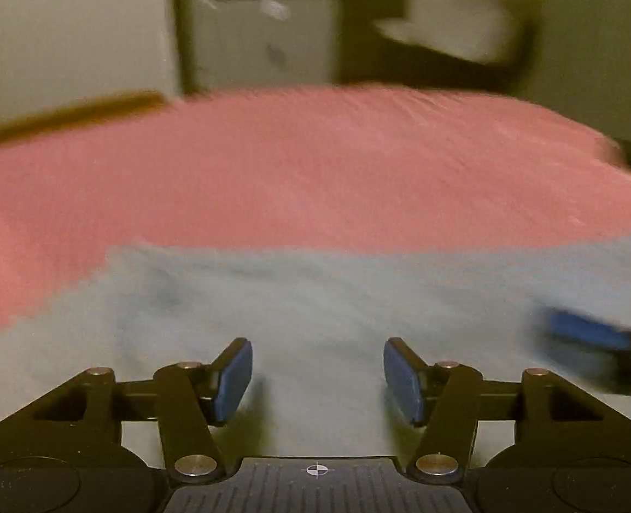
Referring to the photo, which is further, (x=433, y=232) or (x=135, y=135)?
(x=135, y=135)

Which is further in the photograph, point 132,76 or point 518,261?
point 132,76

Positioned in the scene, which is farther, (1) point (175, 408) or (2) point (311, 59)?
(2) point (311, 59)

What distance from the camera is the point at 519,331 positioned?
21.9 cm

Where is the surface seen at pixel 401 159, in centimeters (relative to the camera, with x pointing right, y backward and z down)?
(8.3, -38.7, -9.3)

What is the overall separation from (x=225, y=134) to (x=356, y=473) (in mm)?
402

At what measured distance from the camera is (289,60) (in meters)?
1.262

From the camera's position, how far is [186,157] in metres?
0.381

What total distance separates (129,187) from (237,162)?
0.339 feet

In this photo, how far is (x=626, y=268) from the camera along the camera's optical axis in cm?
26.0

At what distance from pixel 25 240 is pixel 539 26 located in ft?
5.505

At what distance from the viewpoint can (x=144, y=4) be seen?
1291 mm

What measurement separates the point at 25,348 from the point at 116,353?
0.056 meters

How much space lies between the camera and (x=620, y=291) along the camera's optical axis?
0.244 metres

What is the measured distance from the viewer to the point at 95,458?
5.7cm

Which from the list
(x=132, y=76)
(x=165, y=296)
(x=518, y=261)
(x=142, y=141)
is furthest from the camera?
(x=132, y=76)

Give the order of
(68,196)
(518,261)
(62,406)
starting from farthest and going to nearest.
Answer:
(68,196) → (518,261) → (62,406)

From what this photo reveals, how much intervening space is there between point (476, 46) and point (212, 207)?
1197 millimetres

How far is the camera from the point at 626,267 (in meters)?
0.260

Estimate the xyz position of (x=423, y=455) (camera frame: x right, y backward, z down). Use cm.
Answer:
(1.9, -6.5, 3.5)

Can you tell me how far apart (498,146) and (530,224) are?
0.463 ft

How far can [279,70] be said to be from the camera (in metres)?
1.278

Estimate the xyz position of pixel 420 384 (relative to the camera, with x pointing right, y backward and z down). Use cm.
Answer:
(2.9, -10.8, 3.5)
